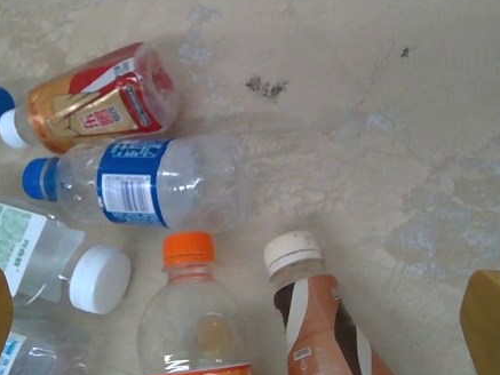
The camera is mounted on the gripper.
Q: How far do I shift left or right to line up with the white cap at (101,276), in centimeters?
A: 8.1 centimeters left
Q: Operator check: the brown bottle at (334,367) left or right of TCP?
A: right
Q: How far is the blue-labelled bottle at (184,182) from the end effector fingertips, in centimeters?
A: 16.8 centimeters
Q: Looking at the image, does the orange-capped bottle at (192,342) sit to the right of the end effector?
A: no
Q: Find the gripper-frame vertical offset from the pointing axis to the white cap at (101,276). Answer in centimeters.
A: 12.9 centimeters down
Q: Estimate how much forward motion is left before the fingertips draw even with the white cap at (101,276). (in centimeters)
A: 13.2 centimeters
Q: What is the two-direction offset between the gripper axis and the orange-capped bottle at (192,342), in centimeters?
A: 2.2 centimeters left; 12.9 centimeters down
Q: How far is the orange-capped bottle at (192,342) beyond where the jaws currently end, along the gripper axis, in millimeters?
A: 87 millimeters
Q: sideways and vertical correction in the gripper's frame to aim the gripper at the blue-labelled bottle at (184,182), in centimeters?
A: 3.0 centimeters left; 7.3 centimeters down
